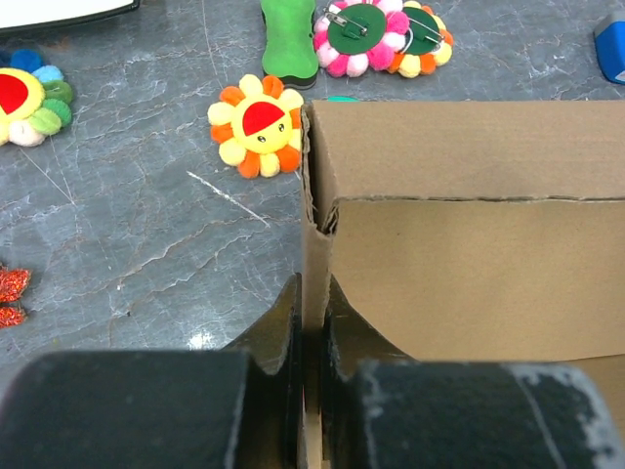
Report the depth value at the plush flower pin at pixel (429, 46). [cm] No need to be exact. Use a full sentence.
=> The estimated depth of the plush flower pin at pixel (429, 46) from the camera is 28 cm.
